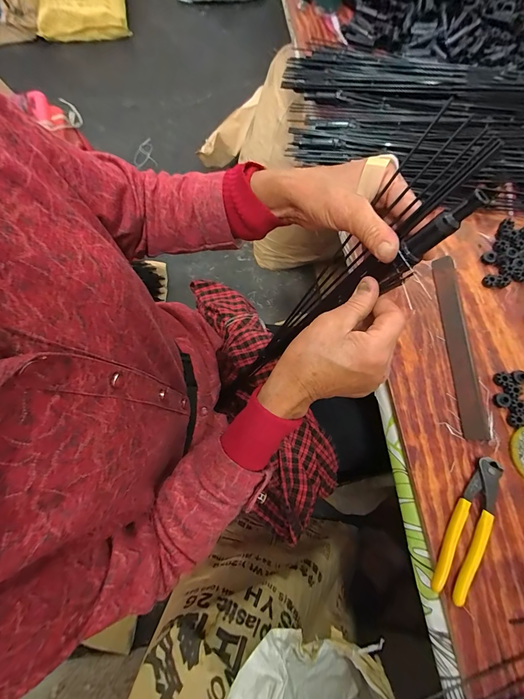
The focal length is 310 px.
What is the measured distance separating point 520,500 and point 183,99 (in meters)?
2.325

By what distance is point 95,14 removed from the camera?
1.911 meters

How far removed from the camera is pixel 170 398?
343 millimetres

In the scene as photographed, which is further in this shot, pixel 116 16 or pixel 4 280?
pixel 116 16

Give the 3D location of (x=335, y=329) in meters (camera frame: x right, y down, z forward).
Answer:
(0.062, -0.017, 0.262)

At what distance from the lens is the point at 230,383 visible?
565mm

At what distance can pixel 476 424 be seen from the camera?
16.22 inches

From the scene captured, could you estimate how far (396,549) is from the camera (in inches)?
37.51

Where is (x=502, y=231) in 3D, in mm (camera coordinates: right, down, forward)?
(383, -188, 494)

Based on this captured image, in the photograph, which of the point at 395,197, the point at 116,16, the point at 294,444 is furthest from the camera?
the point at 116,16

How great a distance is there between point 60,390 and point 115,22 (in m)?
2.817

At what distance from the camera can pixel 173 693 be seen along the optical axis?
473 mm

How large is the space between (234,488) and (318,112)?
67.0 cm

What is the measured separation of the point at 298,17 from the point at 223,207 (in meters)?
0.691

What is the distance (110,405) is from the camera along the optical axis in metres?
0.231

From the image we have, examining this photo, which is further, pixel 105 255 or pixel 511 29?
pixel 511 29

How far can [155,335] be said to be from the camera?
304mm

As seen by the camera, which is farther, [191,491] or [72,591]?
[191,491]

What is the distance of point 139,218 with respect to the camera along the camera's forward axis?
34.3cm

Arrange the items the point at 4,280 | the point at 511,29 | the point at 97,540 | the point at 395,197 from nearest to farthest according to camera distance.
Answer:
1. the point at 4,280
2. the point at 97,540
3. the point at 395,197
4. the point at 511,29

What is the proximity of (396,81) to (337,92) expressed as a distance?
0.113 m

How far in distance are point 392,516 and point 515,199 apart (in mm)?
920

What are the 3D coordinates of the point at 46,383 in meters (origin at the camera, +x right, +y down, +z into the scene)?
(-0.130, 0.021, 0.187)
